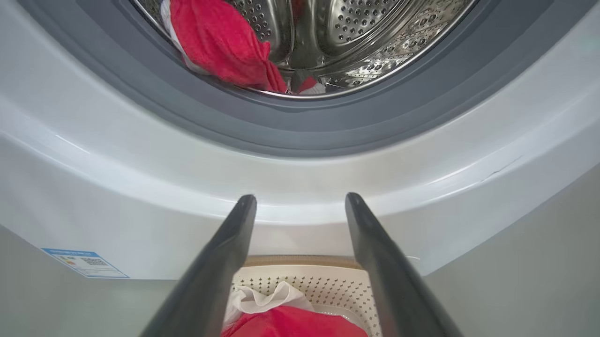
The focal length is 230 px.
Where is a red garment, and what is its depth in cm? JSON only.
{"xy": [223, 48], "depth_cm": 18.1}
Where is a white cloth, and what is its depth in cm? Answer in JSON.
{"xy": [246, 302], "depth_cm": 33.6}
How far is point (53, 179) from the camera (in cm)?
19.0
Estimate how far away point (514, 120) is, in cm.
18.7
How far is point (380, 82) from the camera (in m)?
0.231
